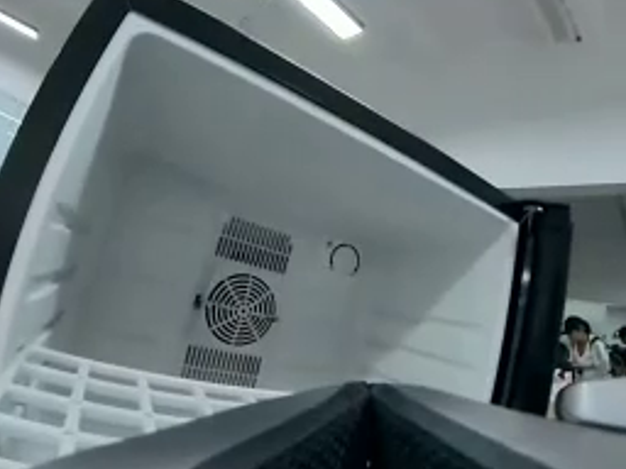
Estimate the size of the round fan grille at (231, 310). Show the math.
Real size ≈ 7.9 cm
Endpoints: (206, 310), (275, 310)
Size in the image = 275 - 206 = 69 px
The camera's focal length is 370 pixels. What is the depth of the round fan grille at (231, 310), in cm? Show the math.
Depth = focal length × real size / size in the image = 370 × 7.9 / 69 = 42.4 cm
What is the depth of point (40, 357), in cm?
16.5
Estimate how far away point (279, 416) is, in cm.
8.2
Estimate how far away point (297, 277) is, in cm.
44.9
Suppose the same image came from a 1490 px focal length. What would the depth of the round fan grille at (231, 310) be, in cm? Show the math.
Depth = focal length × real size / size in the image = 1490 × 7.9 / 69 = 170.6 cm
